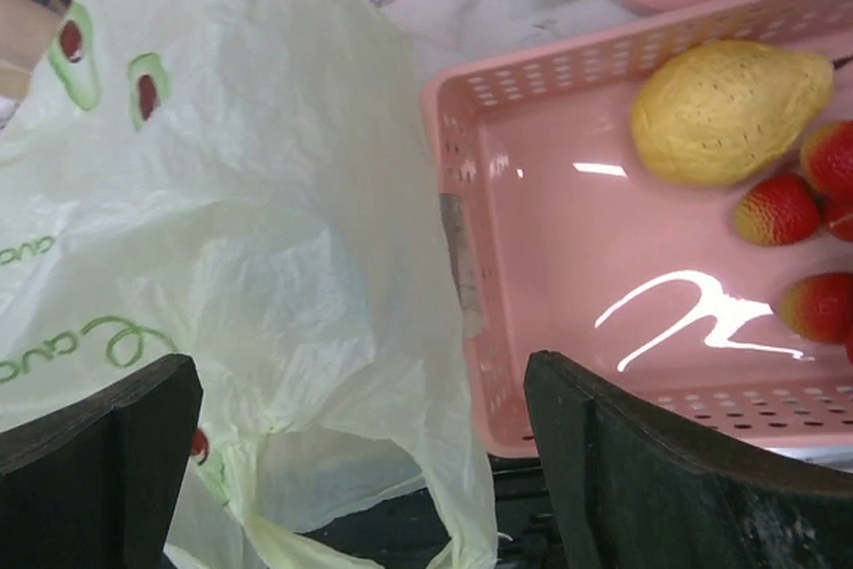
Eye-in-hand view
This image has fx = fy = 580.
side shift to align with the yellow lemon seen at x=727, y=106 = right by 169 mm
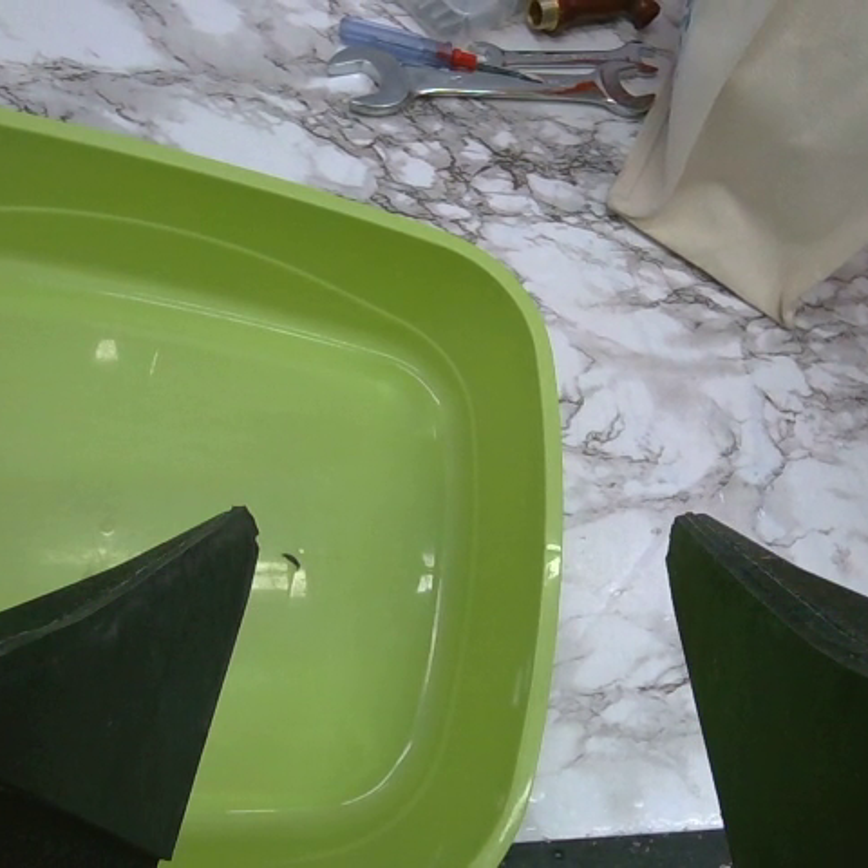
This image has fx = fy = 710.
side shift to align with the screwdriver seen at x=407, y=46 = left by 48 mm
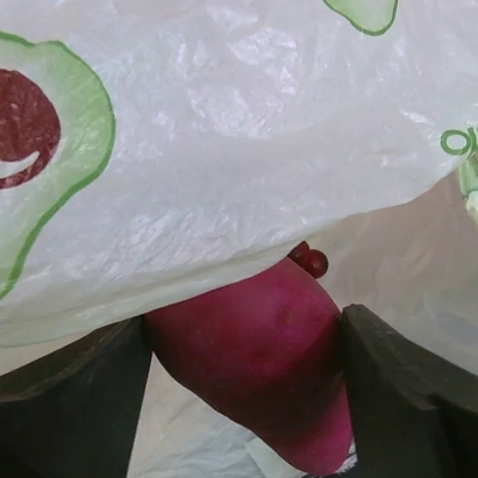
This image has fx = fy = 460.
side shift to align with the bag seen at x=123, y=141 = left by 23 mm
